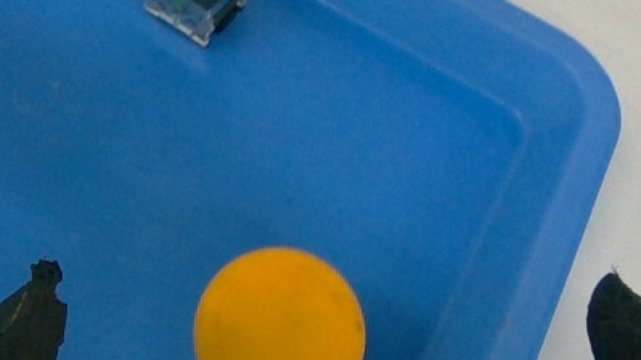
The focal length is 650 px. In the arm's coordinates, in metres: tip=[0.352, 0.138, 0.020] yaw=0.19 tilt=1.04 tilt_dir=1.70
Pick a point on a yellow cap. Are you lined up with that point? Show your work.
Yellow cap: pixel (277, 335)
Going straight down, the gripper lands at: (288, 353)
Error right in the picture ≈ -0.002 m
Error up in the picture ≈ 0.004 m
Picture right, in the arm's axes = (cos(yaw), sin(yaw)) = (cos(0.19), sin(0.19)) = (0.982, 0.189)
Picture up, in the arm's axes = (-sin(yaw), cos(yaw)) = (-0.189, 0.982)
Move = error right · picture right + error up · picture up = -0.002 · (0.982, 0.189) + 0.004 · (-0.189, 0.982) = (-0.003, 0.004) m
Target = tip + move = (0.352, 0.138) + (-0.003, 0.004) = (0.349, 0.142) m
Distance to move = √((-0.003)² + 0.004²) = 0.005 m
Lined up (within 0.02 m)? 0.005 < 0.02, so yes
